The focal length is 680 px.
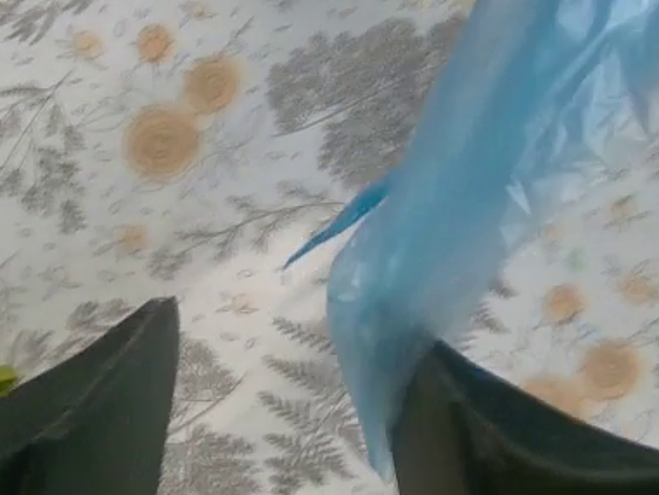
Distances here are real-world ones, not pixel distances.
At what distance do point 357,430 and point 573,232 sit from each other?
14.8 centimetres

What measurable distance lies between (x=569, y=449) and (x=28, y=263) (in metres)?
0.321

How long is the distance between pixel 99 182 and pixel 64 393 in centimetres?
27.5

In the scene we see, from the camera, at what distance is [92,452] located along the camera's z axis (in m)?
0.096

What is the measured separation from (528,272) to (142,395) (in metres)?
0.260

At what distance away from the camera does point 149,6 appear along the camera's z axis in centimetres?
35.8

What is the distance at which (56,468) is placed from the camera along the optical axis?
0.081 metres

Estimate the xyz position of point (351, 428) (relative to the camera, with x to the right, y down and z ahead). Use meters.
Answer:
(0.011, 0.089, 0.338)

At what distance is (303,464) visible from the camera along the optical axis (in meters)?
0.335

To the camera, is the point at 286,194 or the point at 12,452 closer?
the point at 12,452

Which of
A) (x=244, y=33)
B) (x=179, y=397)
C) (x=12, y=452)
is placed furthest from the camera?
(x=244, y=33)

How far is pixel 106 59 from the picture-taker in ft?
1.160

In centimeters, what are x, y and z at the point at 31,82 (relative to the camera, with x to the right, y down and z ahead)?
(-15.9, -8.9, 35.1)

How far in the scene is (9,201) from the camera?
1.127ft

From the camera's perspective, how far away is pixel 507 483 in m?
0.077

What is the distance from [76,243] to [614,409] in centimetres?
28.3

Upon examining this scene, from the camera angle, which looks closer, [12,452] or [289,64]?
[12,452]

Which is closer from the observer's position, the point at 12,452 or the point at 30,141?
the point at 12,452

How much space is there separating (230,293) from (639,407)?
0.210 meters

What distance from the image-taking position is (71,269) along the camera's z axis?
341mm

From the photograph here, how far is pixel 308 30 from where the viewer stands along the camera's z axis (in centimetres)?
35.9

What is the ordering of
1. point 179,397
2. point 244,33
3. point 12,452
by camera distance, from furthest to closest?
point 244,33 > point 179,397 > point 12,452

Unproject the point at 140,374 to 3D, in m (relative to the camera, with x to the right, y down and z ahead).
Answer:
(-0.036, 0.024, 0.126)
